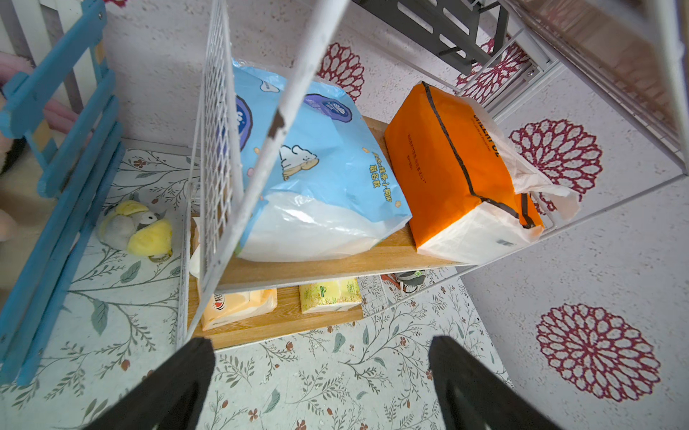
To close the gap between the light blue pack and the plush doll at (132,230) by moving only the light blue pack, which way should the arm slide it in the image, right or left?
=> Left
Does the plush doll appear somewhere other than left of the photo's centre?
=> No
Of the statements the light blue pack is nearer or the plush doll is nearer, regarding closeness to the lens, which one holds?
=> The light blue pack is nearer
